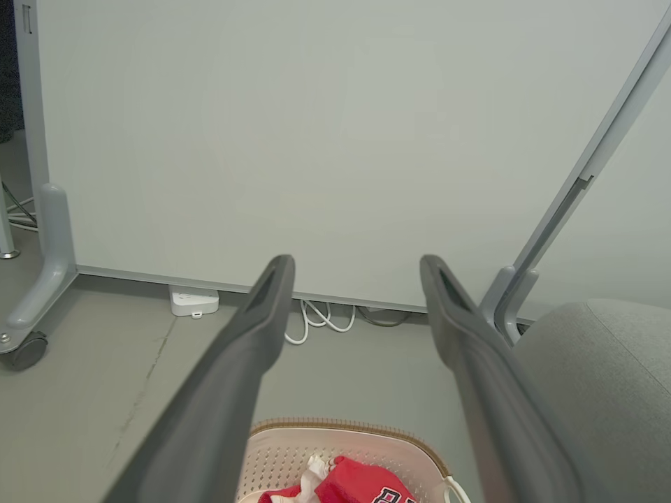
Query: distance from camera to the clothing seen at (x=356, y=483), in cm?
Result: roughly 44.8 cm
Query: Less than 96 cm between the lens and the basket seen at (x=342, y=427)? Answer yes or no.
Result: yes
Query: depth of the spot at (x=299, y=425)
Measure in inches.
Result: roughly 17.9 in
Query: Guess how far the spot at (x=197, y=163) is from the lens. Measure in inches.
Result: roughly 23.7 in
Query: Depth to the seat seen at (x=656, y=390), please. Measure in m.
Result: roughly 0.407 m
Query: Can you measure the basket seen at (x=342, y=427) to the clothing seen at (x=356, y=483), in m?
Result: roughly 0.070 m
